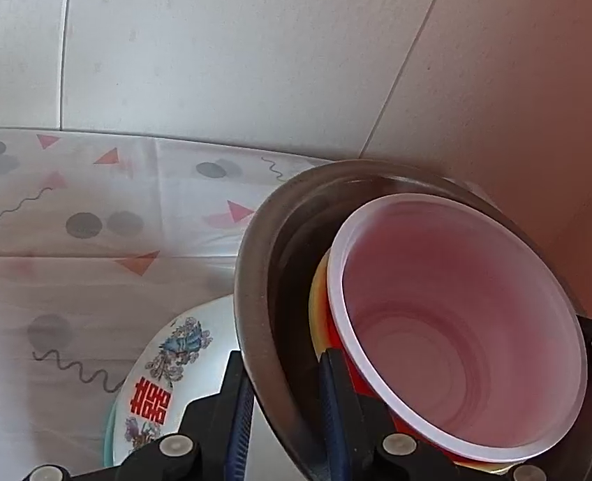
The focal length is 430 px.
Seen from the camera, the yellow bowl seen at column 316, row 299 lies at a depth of 14 cm.
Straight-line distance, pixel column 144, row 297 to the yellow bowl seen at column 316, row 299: 20 cm.
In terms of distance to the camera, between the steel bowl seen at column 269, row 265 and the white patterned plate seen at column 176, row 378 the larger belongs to the white patterned plate.
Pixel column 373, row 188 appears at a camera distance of 19 cm.
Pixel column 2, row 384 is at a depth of 21 cm.
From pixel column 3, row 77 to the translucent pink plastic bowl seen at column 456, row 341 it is 45 cm.
